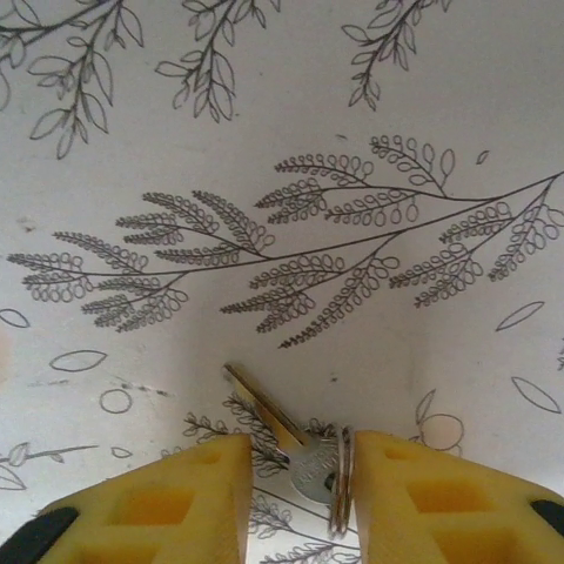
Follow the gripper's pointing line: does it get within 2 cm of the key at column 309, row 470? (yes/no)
Yes

